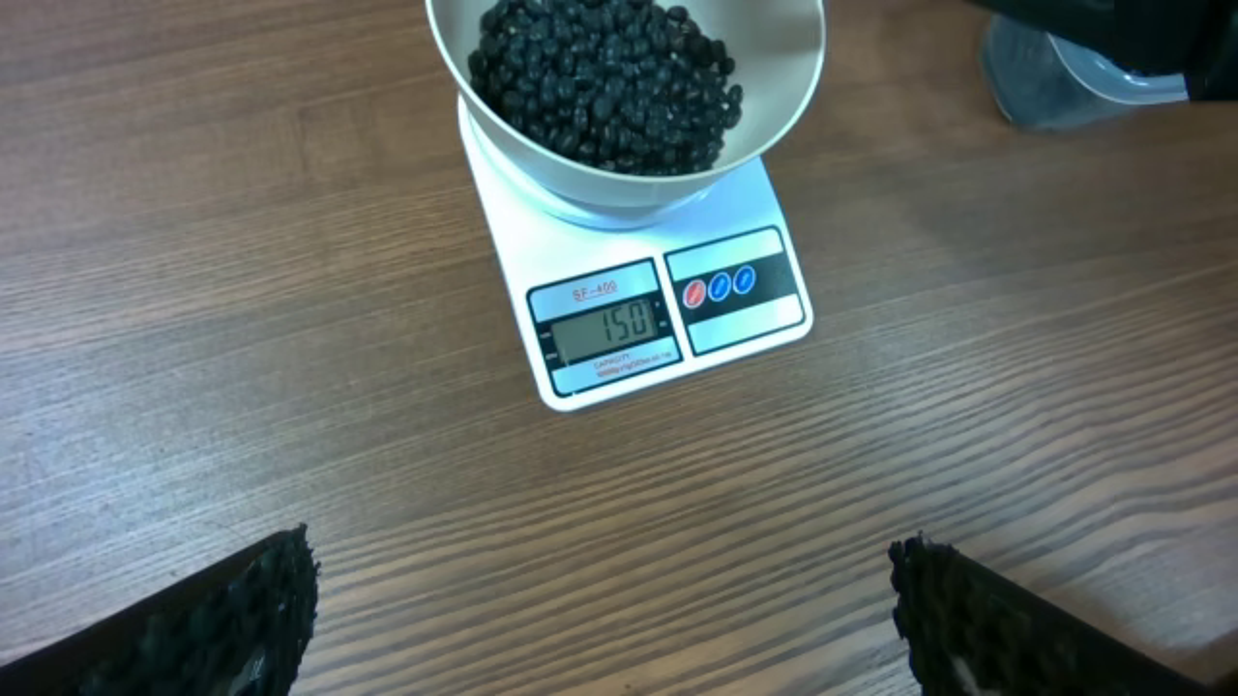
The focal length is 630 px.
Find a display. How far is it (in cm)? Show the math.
Pixel: (612, 327)
Edge pixels: (555, 346), (653, 315)
Size in pixels = sqrt((653 - 555)^2 + (346 - 315)^2) = 103 px
Real size ≈ 5.2 cm
Depth = focal length * real size / size in pixels = 630 * 5.2 / 103 = 31.8 cm
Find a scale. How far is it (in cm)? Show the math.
Pixel: (660, 290)
Edge pixels: (502, 260), (769, 180)
Size in pixels = sqrt((769 - 502)^2 + (260 - 180)^2) = 279 px
Real size ≈ 14.9 cm
Depth = focal length * real size / size in pixels = 630 * 14.9 / 279 = 33.6 cm
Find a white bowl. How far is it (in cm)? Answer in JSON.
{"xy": [770, 29], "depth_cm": 30.0}
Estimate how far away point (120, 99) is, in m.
0.310
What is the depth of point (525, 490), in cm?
30.7
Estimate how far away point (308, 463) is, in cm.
29.2
